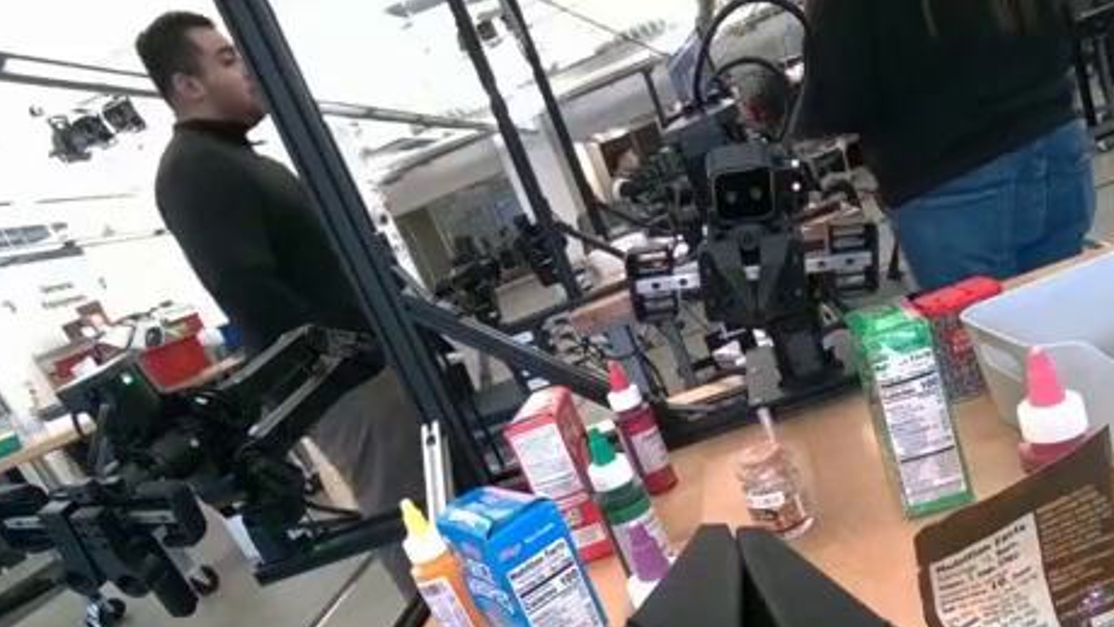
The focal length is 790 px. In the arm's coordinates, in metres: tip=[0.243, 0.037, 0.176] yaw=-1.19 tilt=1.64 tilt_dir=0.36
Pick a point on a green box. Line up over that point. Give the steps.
Green box: pixel (892, 335)
Going straight down, the gripper lands: below the image
Gap right in the image: about 0.099 m
Gap up in the image: about 0.350 m
Image right, in the arm's axes = (cos(yaw), sin(yaw)) = (cos(-1.19), sin(-1.19)) = (0.372, -0.928)
Image up, in the arm's axes = (-sin(yaw), cos(yaw)) = (0.928, 0.372)
Move = gap right * image right + gap up * image up = 0.099 * (0.372, -0.928) + 0.350 * (0.928, 0.372) = (0.362, 0.038) m
Goal = tip + move = (0.243, 0.037) + (0.362, 0.038) = (0.605, 0.075) m
Length of the move = sqrt(0.362^2 + 0.038^2) = 0.364 m
Already lined up (within 0.02 m)? 0.364 >= 0.02, so no
